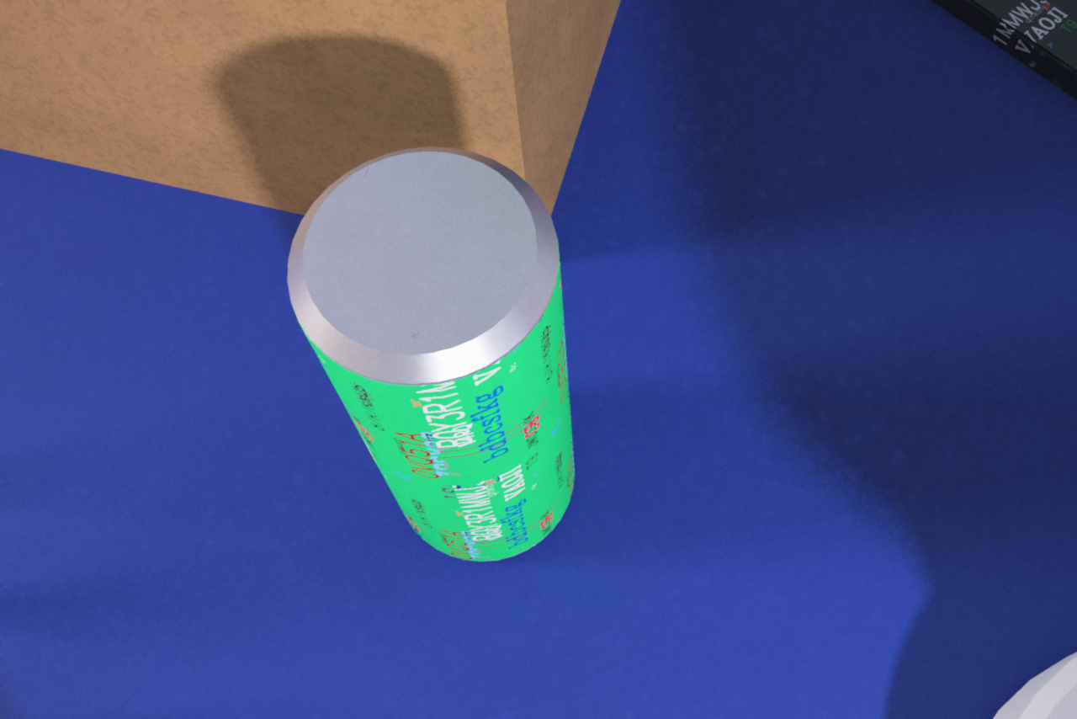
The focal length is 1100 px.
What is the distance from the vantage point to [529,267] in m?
0.207

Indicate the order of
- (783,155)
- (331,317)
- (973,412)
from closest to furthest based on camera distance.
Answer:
(331,317), (973,412), (783,155)

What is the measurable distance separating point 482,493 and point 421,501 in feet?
0.061

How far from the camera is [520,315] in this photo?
0.670ft

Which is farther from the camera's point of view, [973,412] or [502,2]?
[973,412]

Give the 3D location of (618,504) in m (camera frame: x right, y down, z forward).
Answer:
(0.024, 0.043, 0.325)

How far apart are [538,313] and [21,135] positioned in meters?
0.259

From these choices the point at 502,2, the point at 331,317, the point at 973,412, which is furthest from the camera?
the point at 973,412

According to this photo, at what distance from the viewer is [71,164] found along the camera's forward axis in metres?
0.389

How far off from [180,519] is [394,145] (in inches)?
5.08

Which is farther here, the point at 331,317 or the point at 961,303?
the point at 961,303

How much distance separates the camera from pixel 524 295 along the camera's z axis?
0.671 ft

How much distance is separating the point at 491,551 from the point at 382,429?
87 millimetres

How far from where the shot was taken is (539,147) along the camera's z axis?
1.071ft

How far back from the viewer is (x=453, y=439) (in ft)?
0.749

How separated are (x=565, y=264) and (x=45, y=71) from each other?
17.2 centimetres

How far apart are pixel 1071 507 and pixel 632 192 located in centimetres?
16.7

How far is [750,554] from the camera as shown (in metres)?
0.317

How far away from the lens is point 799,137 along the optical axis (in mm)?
377

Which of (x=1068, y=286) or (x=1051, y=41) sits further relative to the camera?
(x=1051, y=41)

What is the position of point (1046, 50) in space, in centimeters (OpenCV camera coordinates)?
(17.3, -10.6, 37.5)

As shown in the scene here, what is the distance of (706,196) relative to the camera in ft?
1.211

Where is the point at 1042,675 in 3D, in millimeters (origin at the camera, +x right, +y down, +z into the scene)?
(130, 82, 284)
